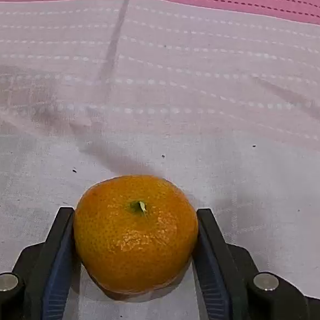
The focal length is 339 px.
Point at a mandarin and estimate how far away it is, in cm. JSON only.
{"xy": [134, 234], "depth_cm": 9.6}
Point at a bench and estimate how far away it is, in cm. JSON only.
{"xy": [300, 144], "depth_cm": 15.5}
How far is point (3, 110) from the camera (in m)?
0.168
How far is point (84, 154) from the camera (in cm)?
15.1
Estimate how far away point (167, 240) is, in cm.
9.6
